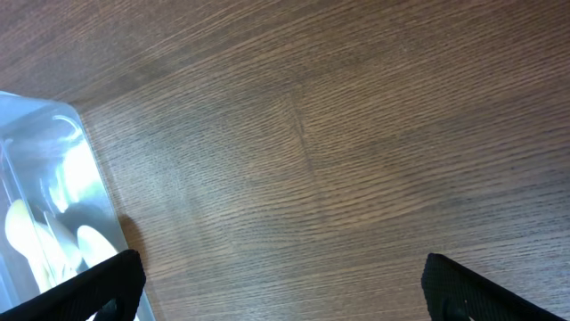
(1) Of the two, the point at <162, 147> and the point at <504, 267>, which one is farther back?
Solution: the point at <162, 147>
(2) Of the two, the point at <425, 153> and the point at <190, 221>, which one is farther back?
Solution: the point at <190, 221>
(3) Roughly how far is the point at <179, 91> from the point at <162, 147> in the actual scene (cm)? Roughly is fine.
Solution: 5 centimetres
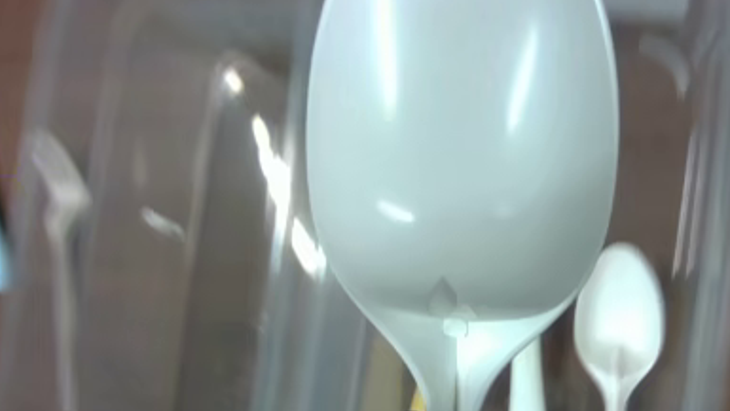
(4) Of the two, the point at <677, 203> and the point at <14, 277>, which one is farther back?
Solution: the point at <14, 277>
(5) Of the two, the point at <700, 152> and the point at <207, 201>, which one is farther back?
Solution: the point at <207, 201>
(6) Roughly how far is the point at <270, 339> from the point at <71, 311> in the actual scene (cm)? Roughly is fine.
Solution: 14 centimetres
